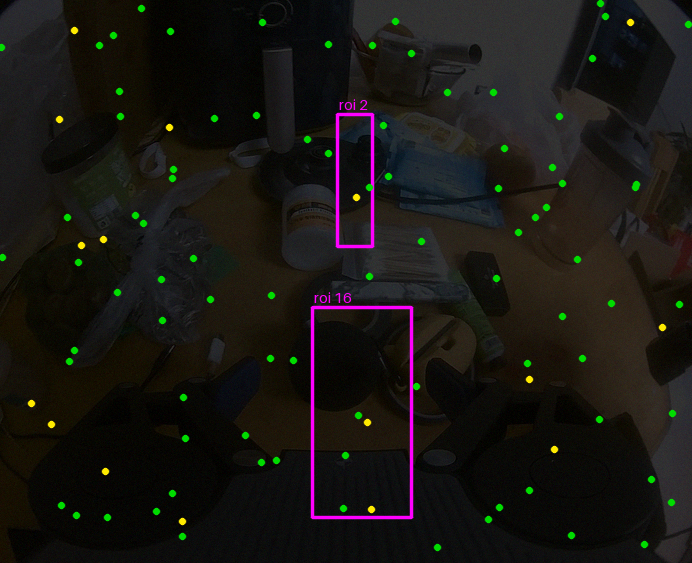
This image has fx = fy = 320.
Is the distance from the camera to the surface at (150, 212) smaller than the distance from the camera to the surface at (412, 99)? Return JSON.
{"estimate": true}
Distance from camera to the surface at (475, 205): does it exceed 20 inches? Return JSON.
{"estimate": false}
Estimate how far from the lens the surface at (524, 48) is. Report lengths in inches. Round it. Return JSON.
{"estimate_in": 13}
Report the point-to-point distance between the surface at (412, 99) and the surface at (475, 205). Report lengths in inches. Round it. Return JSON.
{"estimate_in": 11}
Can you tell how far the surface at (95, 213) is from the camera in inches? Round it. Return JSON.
{"estimate_in": 10}
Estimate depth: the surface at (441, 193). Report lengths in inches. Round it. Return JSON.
{"estimate_in": 13}
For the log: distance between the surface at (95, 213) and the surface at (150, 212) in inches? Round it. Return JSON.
{"estimate_in": 3}
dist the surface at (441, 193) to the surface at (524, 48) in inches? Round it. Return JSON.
{"estimate_in": 12}
